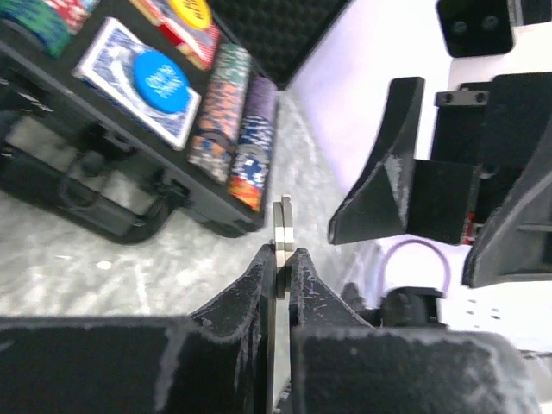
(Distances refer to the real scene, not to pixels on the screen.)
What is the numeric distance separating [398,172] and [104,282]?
0.228m

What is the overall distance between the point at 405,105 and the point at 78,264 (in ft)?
0.823

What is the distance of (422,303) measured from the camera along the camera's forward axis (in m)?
0.462

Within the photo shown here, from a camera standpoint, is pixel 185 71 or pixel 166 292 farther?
pixel 185 71

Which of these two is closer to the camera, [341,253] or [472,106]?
[472,106]

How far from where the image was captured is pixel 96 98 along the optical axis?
0.877 ft

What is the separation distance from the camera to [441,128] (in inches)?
9.36

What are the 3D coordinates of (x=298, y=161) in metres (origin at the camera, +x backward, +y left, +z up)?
(-0.608, -0.039, 0.074)

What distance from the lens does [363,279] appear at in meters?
0.675

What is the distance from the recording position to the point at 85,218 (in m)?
0.277

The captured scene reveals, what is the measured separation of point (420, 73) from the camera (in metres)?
0.626

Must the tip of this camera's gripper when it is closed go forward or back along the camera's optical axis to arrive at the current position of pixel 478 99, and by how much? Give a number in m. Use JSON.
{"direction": "forward", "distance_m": 0.067}

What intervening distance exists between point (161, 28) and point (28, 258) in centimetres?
22.1

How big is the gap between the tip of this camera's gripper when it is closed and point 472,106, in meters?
0.157

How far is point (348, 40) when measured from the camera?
25.94 inches

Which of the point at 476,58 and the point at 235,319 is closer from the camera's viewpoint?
the point at 235,319

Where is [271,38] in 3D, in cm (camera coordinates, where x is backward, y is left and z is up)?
(-48.5, 0.5, 21.9)

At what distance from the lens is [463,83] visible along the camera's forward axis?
0.227 m

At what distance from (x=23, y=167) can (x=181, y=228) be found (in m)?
0.145

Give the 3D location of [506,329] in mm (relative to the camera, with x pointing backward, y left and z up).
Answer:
(-417, -273, -144)

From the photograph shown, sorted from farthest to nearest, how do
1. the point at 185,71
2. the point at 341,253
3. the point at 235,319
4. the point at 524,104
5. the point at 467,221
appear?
the point at 341,253 → the point at 185,71 → the point at 467,221 → the point at 524,104 → the point at 235,319

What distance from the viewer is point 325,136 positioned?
2.452 ft

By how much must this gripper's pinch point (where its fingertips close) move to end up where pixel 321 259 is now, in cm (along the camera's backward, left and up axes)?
(-42.7, -6.7, -6.3)

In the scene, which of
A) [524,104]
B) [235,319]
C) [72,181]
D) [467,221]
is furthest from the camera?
[72,181]

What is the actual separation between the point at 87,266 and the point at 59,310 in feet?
0.116

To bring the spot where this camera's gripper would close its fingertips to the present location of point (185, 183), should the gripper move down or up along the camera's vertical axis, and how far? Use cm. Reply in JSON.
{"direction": "up", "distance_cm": 3.8}

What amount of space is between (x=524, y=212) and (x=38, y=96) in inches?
11.14
